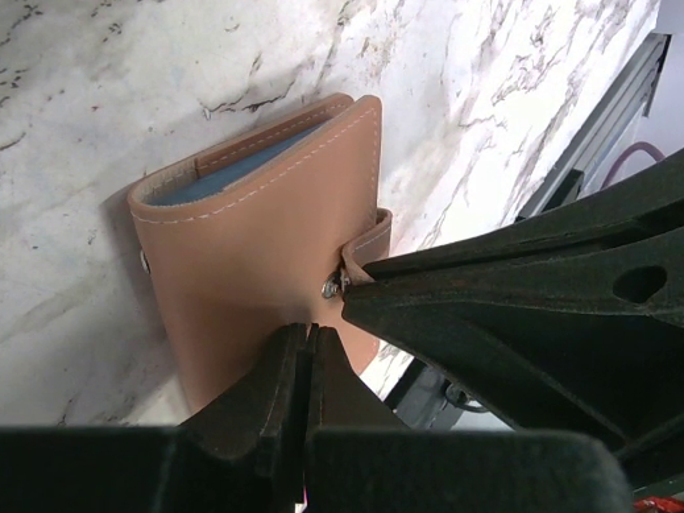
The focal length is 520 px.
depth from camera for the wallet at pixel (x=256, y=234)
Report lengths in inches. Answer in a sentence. The wallet at pixel (x=256, y=234) lies at roughly 4.5 in from the camera.
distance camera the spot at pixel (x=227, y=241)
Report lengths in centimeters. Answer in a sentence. The spot at pixel (x=227, y=241) has a depth from the camera of 10.9 cm.
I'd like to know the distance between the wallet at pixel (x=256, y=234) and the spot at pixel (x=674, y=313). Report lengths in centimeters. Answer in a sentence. The vector from the wallet at pixel (x=256, y=234) to the spot at pixel (x=674, y=313) has a length of 8.3 cm.
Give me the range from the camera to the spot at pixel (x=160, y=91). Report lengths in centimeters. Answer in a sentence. The camera sees the spot at pixel (x=160, y=91) at a depth of 10.7 cm.
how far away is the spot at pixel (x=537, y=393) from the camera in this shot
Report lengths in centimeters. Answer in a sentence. Looking through the camera, the spot at pixel (x=537, y=393) is about 14.0 cm away.
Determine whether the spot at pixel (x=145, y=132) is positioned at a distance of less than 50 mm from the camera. no
